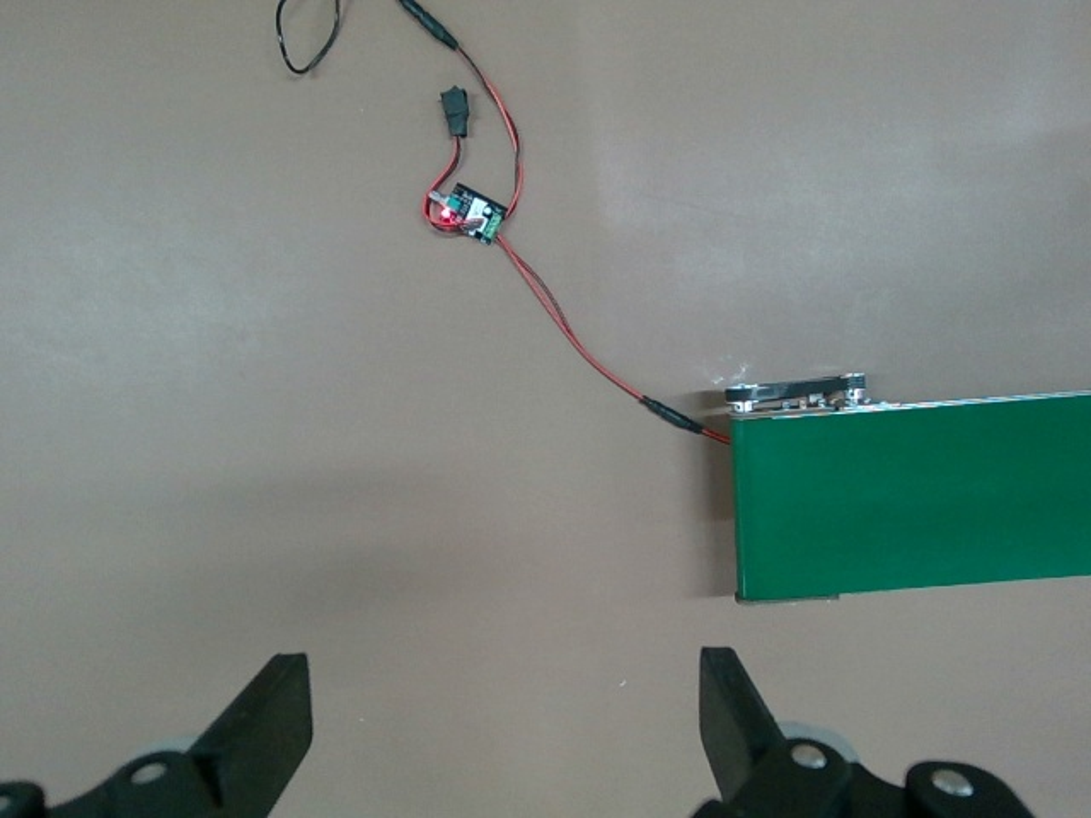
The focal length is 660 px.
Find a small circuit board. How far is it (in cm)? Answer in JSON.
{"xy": [467, 205], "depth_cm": 55.8}
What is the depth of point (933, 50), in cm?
54.7
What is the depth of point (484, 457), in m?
0.593
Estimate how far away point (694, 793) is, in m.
0.630
